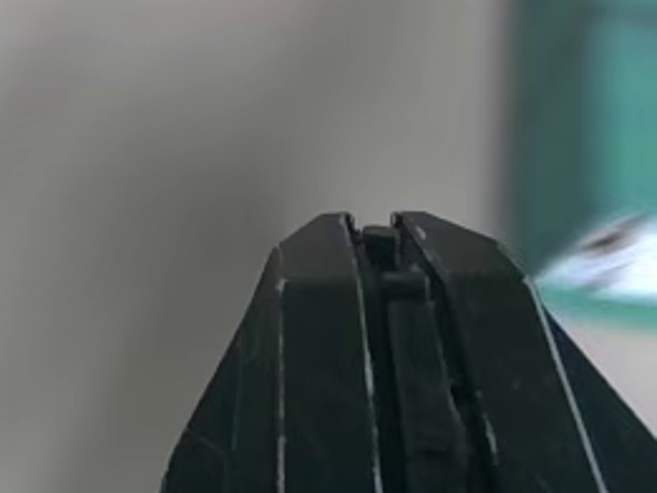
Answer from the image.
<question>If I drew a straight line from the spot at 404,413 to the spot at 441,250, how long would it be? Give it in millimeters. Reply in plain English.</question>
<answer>A straight line from the spot at 404,413 to the spot at 441,250 would be 18 millimeters long.</answer>
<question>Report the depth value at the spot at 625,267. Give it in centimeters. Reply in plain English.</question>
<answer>The distance from the camera to the spot at 625,267 is 12.9 centimeters.</answer>
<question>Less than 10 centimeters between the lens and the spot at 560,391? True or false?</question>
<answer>True.</answer>
